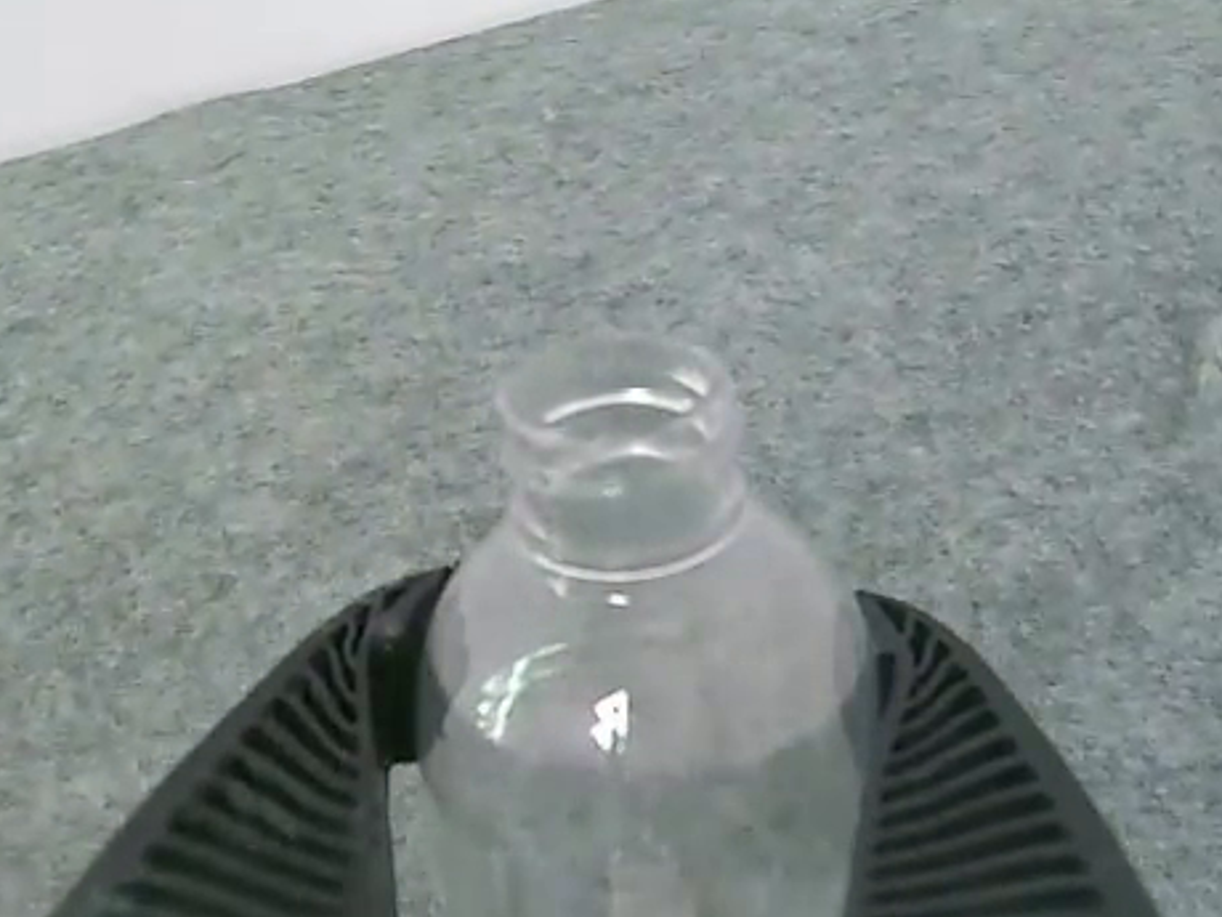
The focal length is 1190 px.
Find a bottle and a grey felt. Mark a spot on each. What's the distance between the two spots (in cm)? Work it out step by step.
Bottle: at (649, 687), depth ≈ 11.1 cm
Grey felt: at (142, 392), depth ≈ 32.2 cm
Difference in the image plane ≈ 14.1 cm
Depth difference = 32.2 - 11.1 = 21.1 cm
Distance = √(difference in the image plane² + depth difference²) = √(14.1² + 21.1²) = 25.4 cm
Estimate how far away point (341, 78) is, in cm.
41.6
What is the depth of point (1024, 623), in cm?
25.7
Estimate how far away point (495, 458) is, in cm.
30.2
